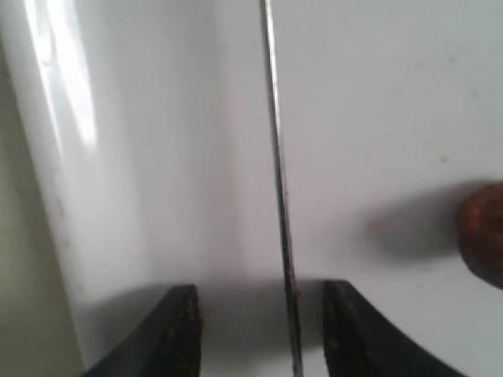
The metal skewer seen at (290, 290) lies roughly 1 centimetre from the fingertips.
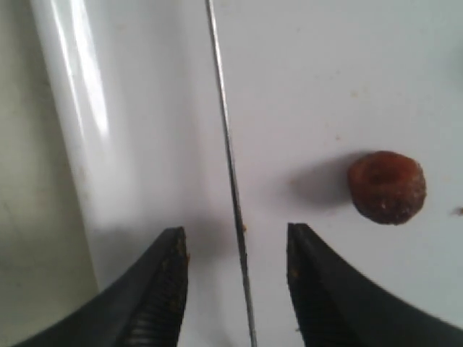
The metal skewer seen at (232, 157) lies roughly 3 centimetres from the fingertips.
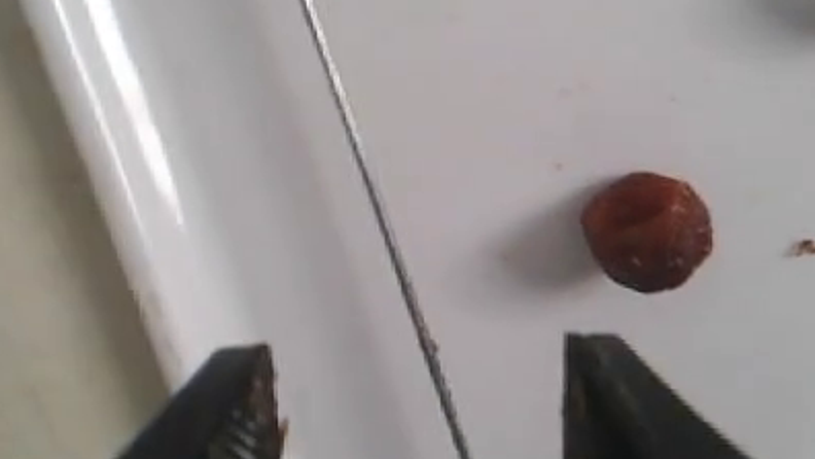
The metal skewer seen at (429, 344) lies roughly 10 centimetres from the fingertips.
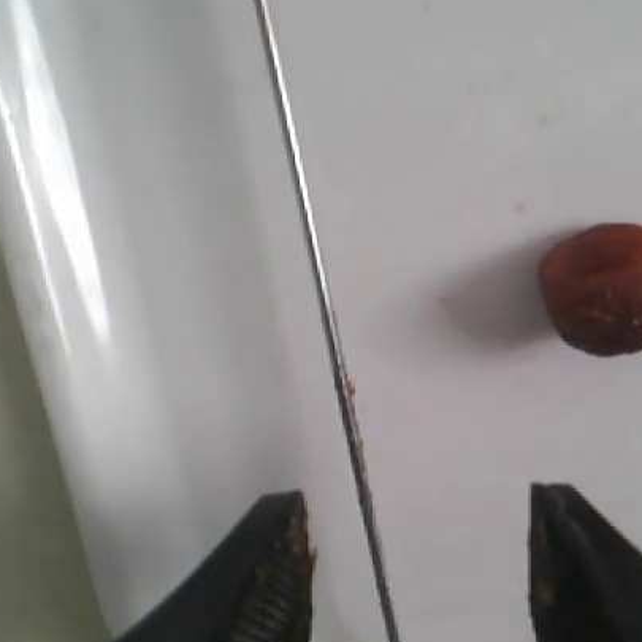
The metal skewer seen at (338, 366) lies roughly 5 centimetres from the fingertips.
